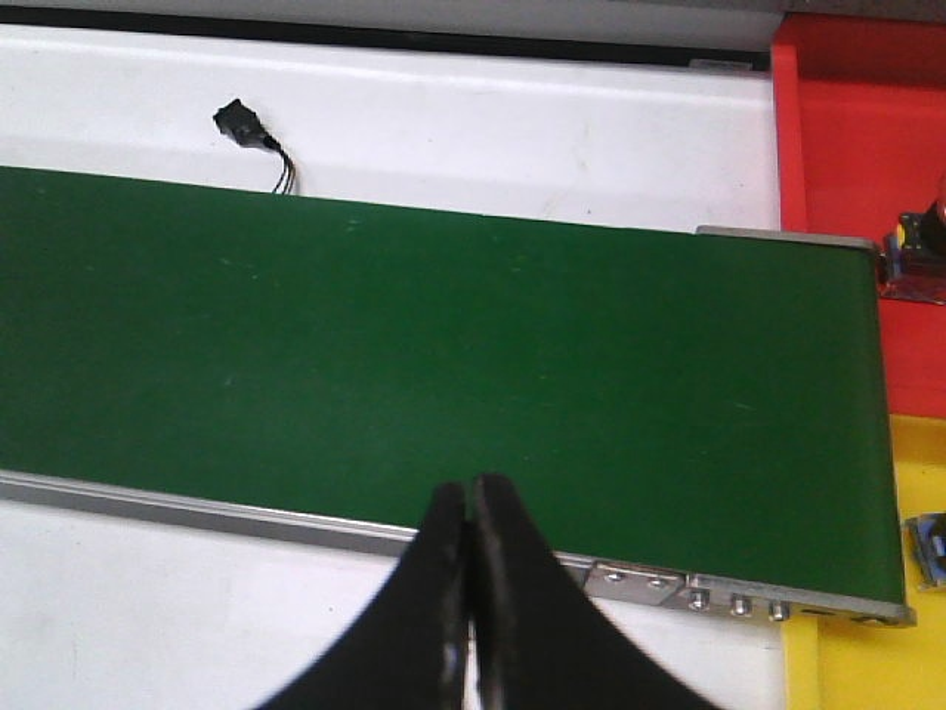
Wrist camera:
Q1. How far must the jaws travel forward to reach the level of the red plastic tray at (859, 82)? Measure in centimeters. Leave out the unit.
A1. 37.9

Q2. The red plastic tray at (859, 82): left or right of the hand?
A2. right

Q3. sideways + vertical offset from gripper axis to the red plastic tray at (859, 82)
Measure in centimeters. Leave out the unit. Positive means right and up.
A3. [23.3, 6.0]

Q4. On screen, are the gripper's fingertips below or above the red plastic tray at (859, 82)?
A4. below

